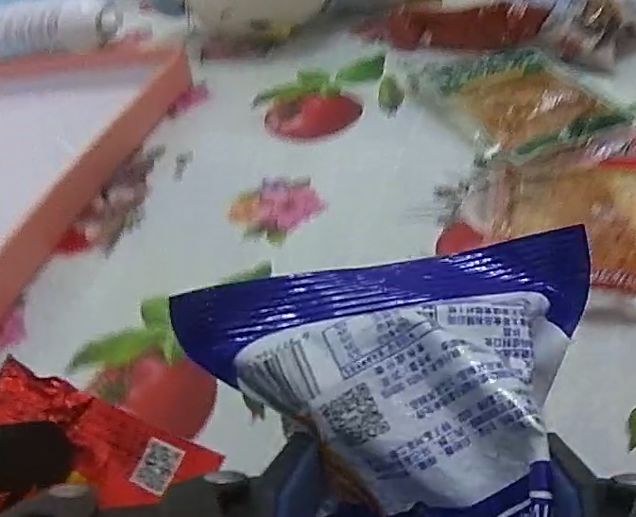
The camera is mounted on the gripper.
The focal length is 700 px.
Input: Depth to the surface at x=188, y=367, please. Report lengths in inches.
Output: 13 inches.
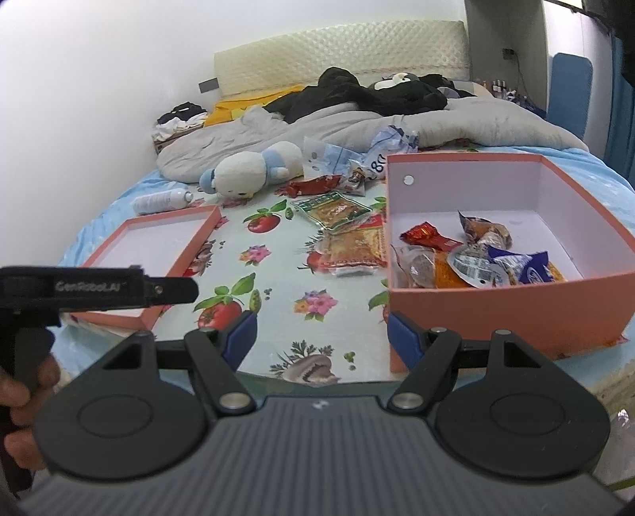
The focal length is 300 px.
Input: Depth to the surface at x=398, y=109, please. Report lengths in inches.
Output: 34 inches.
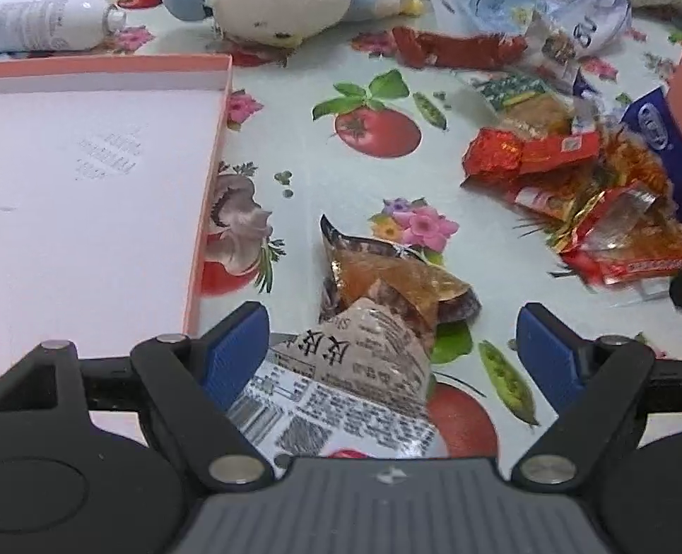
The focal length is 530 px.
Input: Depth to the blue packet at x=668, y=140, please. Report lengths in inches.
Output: 12 inches.
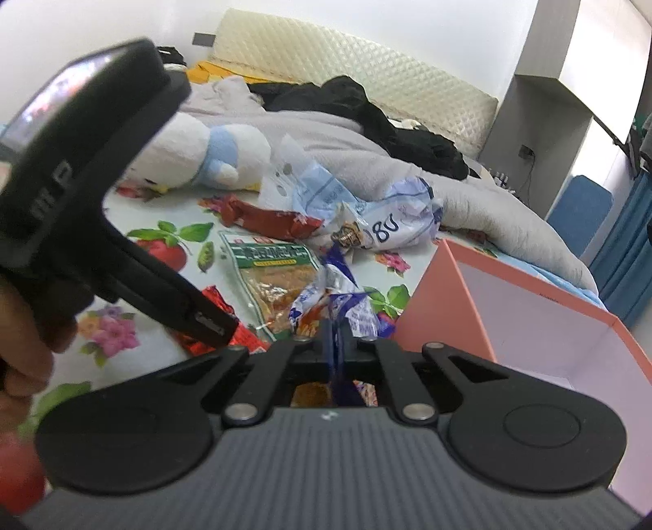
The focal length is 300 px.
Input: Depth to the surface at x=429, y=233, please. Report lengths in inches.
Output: 18 inches.
